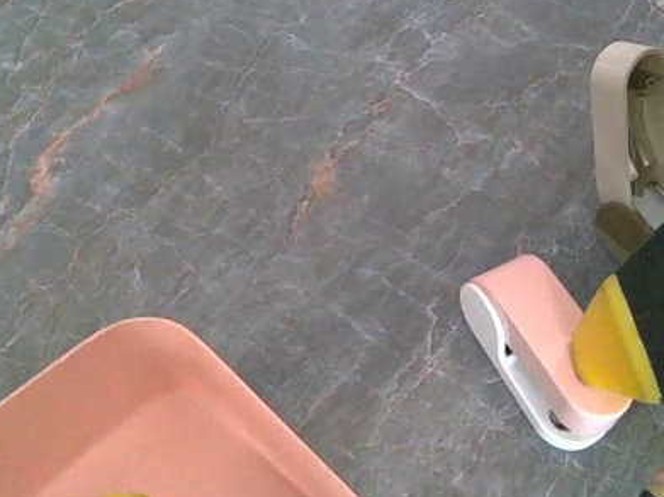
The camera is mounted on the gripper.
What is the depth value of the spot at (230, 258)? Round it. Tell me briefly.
Somewhere near 26 cm.
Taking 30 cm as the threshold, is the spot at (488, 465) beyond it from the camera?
no
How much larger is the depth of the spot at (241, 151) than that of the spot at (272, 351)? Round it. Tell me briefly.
Just about 5 cm.
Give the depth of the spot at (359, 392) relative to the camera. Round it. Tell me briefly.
23 cm.
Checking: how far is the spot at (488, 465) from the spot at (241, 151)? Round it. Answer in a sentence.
My estimate is 16 cm.
